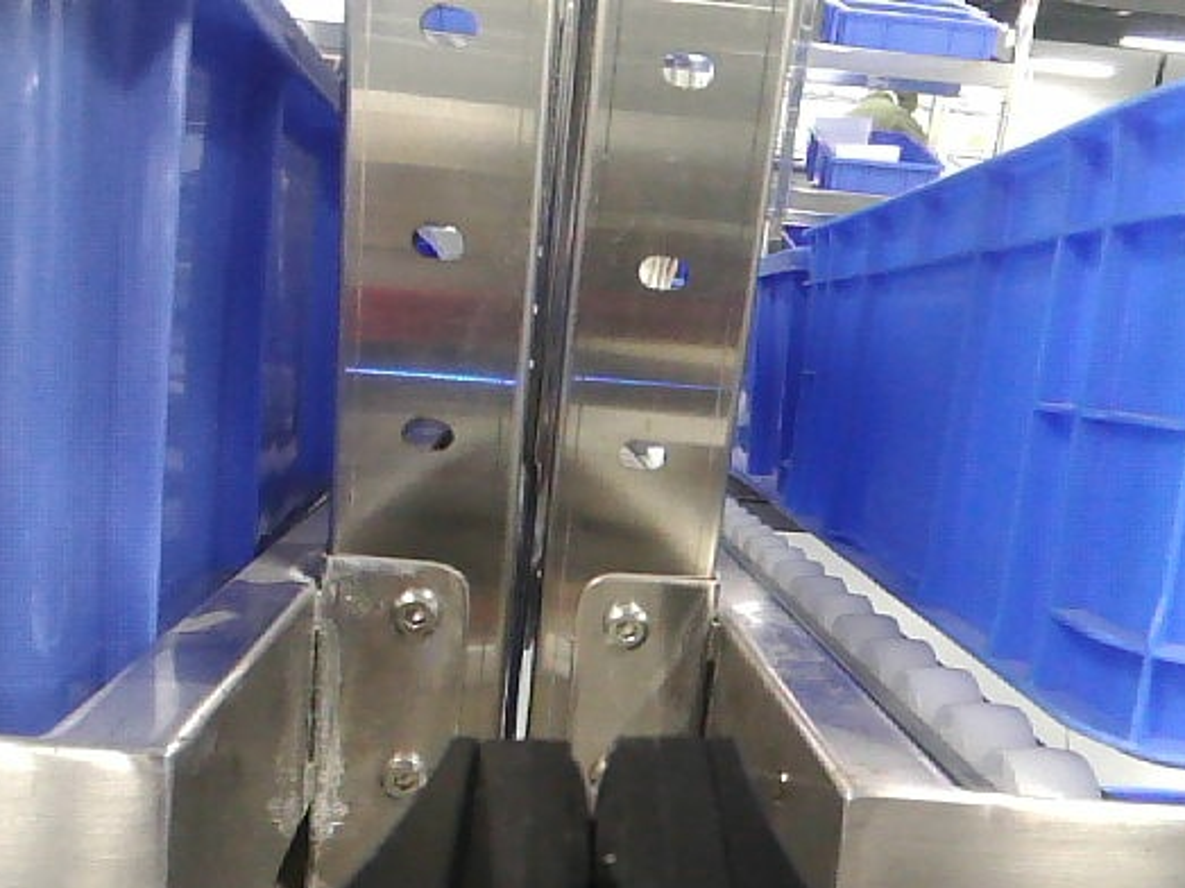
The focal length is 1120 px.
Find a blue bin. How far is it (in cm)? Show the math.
Location: (1059, 431)
Opposite edges: (1053, 137), (1053, 707)
Size in pixels = 707 - 137 = 570 px
Real size ≈ 15.5 cm
Depth = focal length * real size / size in pixels = 1120 * 15.5 / 570 = 30.5 cm
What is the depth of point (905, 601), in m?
0.42
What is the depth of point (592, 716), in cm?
30.2
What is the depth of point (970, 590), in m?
0.35
